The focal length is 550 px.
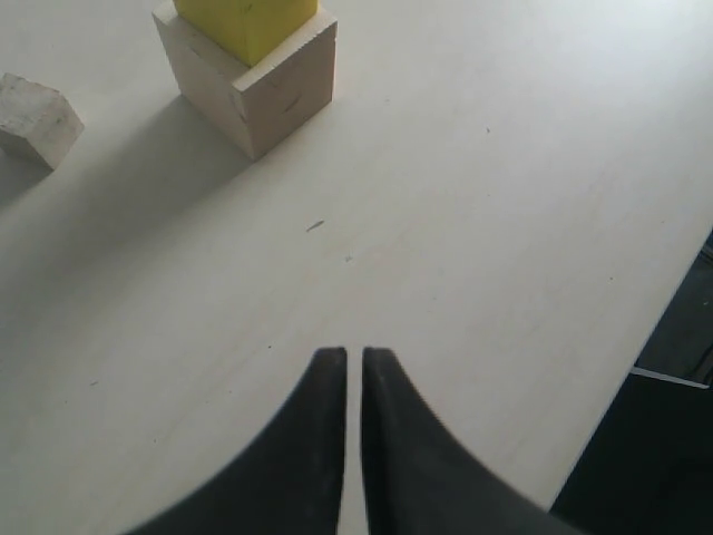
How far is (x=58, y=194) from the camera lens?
36.7cm

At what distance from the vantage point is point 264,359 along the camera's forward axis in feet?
1.10

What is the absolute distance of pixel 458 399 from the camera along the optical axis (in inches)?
13.23

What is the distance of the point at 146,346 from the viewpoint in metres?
0.33

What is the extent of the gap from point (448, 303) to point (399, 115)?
0.483 ft

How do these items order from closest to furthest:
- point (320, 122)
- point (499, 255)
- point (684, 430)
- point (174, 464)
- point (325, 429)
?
point (325, 429) → point (174, 464) → point (499, 255) → point (320, 122) → point (684, 430)

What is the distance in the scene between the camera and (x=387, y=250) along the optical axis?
369 mm

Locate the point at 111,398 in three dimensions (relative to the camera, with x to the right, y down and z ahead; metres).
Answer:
(-0.142, 0.091, 0.322)

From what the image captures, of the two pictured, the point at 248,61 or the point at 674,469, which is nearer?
the point at 248,61

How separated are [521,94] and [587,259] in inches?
5.42

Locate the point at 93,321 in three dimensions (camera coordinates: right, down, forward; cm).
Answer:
(-16.0, 4.8, 33.8)

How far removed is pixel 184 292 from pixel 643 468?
403 millimetres

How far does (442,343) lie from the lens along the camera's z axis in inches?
13.71

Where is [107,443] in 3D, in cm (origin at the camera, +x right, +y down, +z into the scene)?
(-14.0, 11.3, 31.3)

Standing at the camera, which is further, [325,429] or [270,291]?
[270,291]

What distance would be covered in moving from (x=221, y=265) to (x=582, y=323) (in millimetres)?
238

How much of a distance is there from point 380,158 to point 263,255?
11.0 centimetres

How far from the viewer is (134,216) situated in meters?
0.36

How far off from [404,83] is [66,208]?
0.26 metres

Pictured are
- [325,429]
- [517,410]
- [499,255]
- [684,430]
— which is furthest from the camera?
[684,430]

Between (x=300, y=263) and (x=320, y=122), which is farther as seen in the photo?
(x=320, y=122)

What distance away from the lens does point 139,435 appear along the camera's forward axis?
1.037 feet

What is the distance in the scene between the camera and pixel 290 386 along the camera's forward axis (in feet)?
1.09
